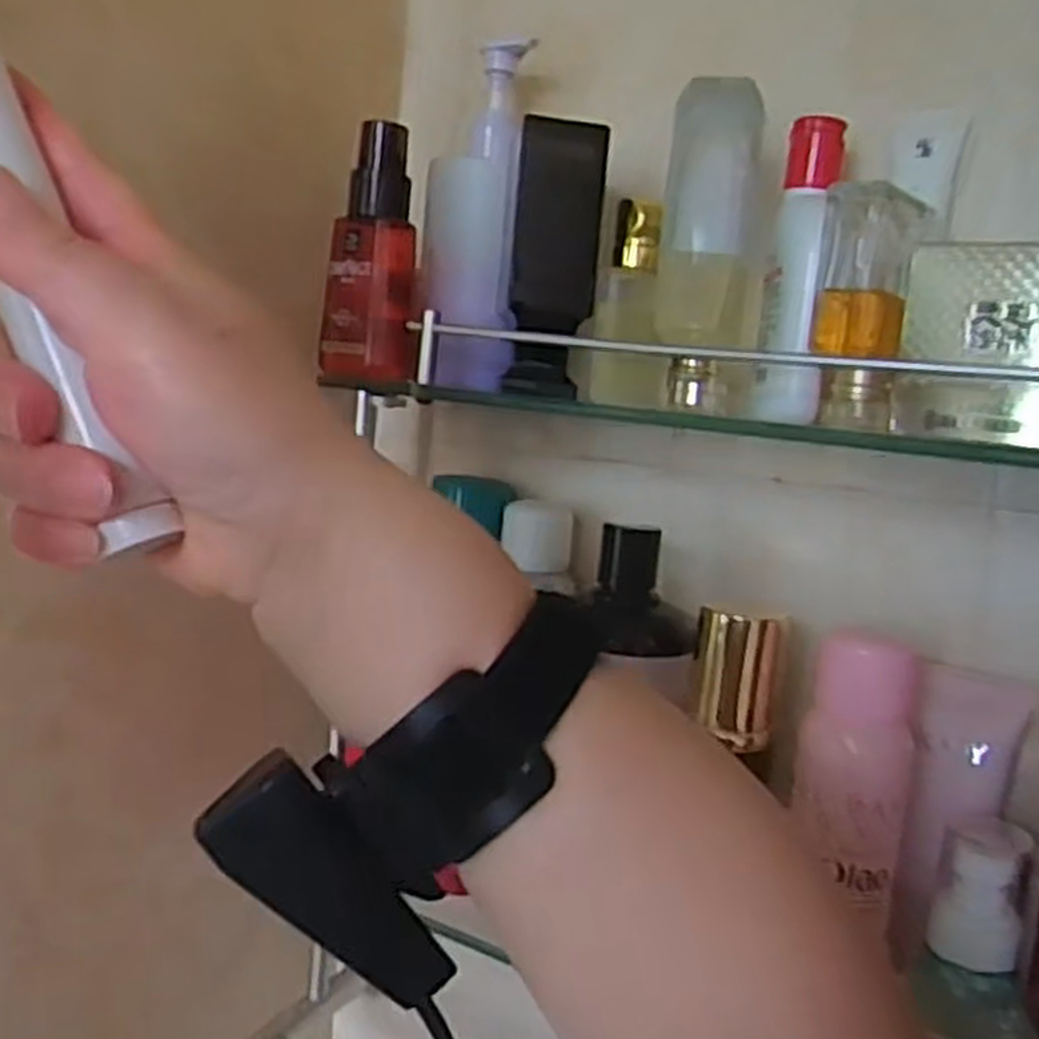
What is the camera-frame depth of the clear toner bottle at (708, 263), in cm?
41.0
